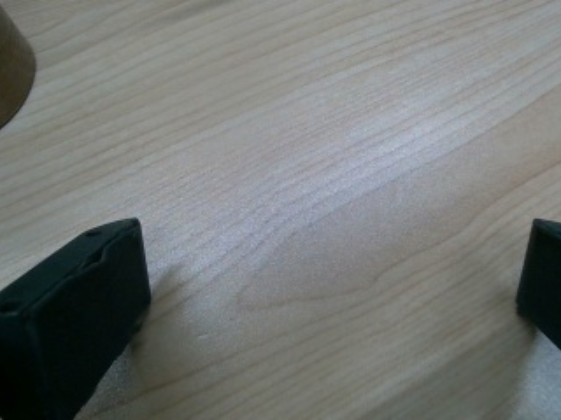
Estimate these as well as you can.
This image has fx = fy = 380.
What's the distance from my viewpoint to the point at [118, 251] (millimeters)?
73 mm
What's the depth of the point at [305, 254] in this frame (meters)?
0.102 m
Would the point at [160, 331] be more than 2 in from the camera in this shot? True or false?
True
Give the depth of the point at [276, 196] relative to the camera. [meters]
0.110 m
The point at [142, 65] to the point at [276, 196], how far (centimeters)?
7.1 cm
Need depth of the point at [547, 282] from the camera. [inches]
2.9 in
